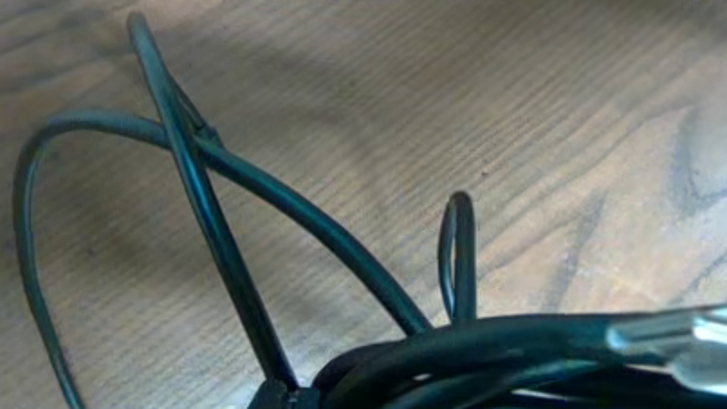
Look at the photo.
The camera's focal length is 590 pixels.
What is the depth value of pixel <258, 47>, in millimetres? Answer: 261 millimetres
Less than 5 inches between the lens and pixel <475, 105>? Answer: No
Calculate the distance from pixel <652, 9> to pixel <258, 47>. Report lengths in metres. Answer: 0.218 metres
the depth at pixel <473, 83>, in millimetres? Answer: 287 millimetres
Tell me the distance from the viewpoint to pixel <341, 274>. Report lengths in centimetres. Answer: 25.0 centimetres
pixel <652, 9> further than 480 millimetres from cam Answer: No
